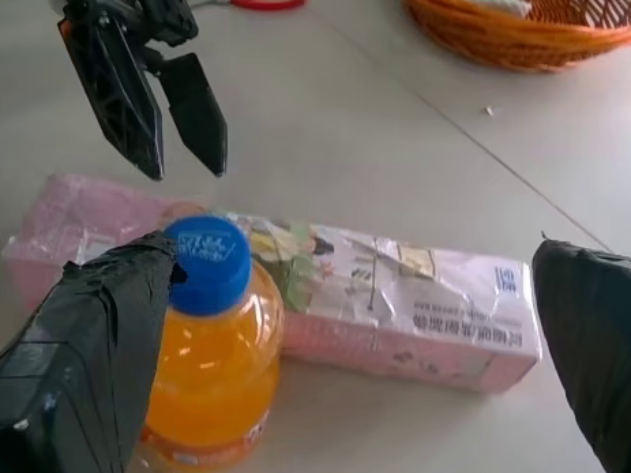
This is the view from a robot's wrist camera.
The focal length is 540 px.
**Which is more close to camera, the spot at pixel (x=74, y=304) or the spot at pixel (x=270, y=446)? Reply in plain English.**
It looks like the spot at pixel (x=74, y=304) is nearer.

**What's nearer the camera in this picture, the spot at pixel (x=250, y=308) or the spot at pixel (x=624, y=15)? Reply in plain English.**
The spot at pixel (x=250, y=308) is the nearer one.

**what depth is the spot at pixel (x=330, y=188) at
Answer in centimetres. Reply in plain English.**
I'd say 38.1cm.

